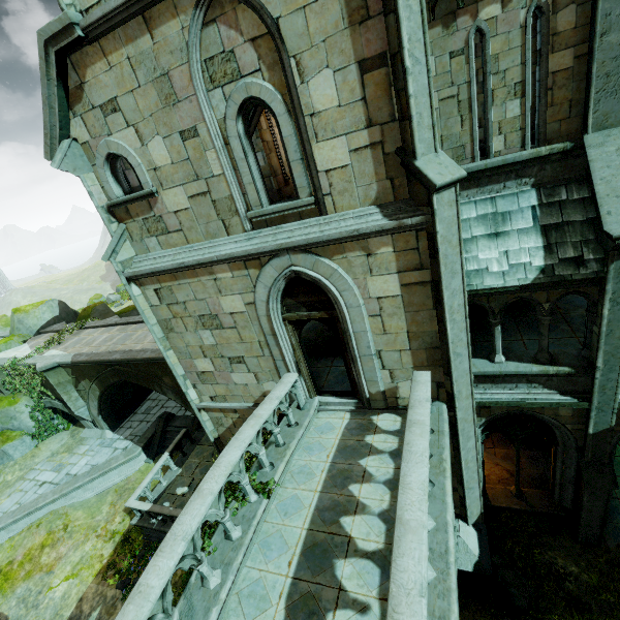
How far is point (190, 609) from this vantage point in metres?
4.84

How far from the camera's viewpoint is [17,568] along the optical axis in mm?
13744

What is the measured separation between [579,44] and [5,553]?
25.1 meters

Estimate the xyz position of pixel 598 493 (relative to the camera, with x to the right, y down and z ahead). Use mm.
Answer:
(7508, 4767, 8637)

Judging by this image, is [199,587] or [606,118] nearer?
[199,587]

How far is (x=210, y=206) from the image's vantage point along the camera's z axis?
23.3 feet

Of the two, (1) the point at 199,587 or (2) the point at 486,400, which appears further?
(2) the point at 486,400

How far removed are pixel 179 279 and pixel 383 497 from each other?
6.49 m

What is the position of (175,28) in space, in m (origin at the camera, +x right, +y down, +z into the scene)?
(-2.30, -4.81, 5.60)

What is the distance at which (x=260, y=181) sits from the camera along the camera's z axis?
6.68 metres

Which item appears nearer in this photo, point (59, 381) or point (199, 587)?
point (199, 587)

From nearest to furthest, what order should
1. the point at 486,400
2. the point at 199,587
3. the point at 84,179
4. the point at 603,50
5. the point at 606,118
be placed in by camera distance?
the point at 199,587 < the point at 603,50 < the point at 606,118 < the point at 84,179 < the point at 486,400

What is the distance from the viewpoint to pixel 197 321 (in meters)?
8.66

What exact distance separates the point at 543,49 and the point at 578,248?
3834 millimetres

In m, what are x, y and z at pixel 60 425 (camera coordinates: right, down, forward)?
(-14.94, 6.90, 19.87)

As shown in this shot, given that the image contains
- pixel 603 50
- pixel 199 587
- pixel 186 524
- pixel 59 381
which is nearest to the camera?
pixel 186 524

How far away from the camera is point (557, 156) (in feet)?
22.4

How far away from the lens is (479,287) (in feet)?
23.7

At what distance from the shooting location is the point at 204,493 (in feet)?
16.7

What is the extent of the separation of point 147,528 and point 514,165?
1658 cm

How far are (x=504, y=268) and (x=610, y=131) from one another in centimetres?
304

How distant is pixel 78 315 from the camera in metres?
24.9

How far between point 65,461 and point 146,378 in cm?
774
